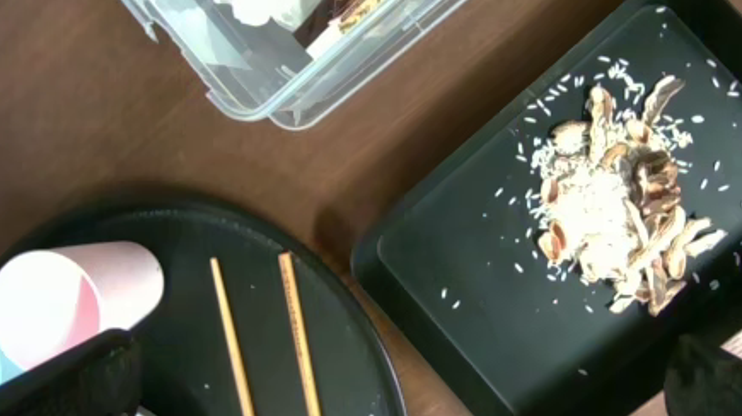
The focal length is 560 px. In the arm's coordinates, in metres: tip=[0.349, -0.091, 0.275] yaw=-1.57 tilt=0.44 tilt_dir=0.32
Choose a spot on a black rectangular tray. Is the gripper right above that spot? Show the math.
Black rectangular tray: at (550, 364)
Where the gripper would land: (462, 205)
Offset right in the image ≈ 0.059 m
Offset up in the image ≈ -0.106 m
Image right, in the arm's axes = (cos(yaw), sin(yaw)) = (cos(-1.57), sin(-1.57)) = (0.001, -1.000)
Image up, in the arm's axes = (-sin(yaw), cos(yaw)) = (1.000, 0.001)
Move = offset right × image right + offset up × image up = 0.059 × (0.001, -1.000) + (-0.106) × (1.000, 0.001) = (-0.106, -0.059) m
Target = tip + move = (0.349, -0.091) + (-0.106, -0.059) = (0.243, -0.150) m
Distance to move = √((-0.106)² + (-0.059)²) = 0.121 m
Lined up (within 0.02 m)? 0.121 ≥ 0.02, so no
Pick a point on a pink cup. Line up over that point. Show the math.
Pink cup: at (81, 290)
Where the gripper would land: (462, 205)
Offset right in the image ≈ -0.240 m
Offset up in the image ≈ -0.055 m
Image right, in the arm's axes = (cos(yaw), sin(yaw)) = (cos(-1.57), sin(-1.57)) = (0.001, -1.000)
Image up, in the arm's axes = (-sin(yaw), cos(yaw)) = (1.000, 0.001)
Move = offset right × image right + offset up × image up = -0.240 × (0.001, -1.000) + (-0.055) × (1.000, 0.001) = (-0.055, 0.240) m
Target = tip + move = (0.349, -0.091) + (-0.055, 0.240) = (0.294, 0.149) m
Distance to move = √((-0.055)² + 0.240²) = 0.246 m
Already lined up (within 0.02 m)? 0.246 ≥ 0.02, so no
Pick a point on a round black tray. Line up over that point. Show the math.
Round black tray: at (193, 229)
Where the gripper would land: (462, 205)
Offset right in the image ≈ -0.193 m
Offset up in the image ≈ -0.022 m
Image right, in the arm's axes = (cos(yaw), sin(yaw)) = (cos(-1.57), sin(-1.57)) = (0.001, -1.000)
Image up, in the arm's axes = (-sin(yaw), cos(yaw)) = (1.000, 0.001)
Move = offset right × image right + offset up × image up = -0.193 × (0.001, -1.000) + (-0.022) × (1.000, 0.001) = (-0.022, 0.193) m
Target = tip + move = (0.349, -0.091) + (-0.022, 0.193) = (0.327, 0.102) m
Distance to move = √((-0.022)² + 0.193²) = 0.194 m
Already lined up (within 0.02 m)? 0.194 ≥ 0.02, so no
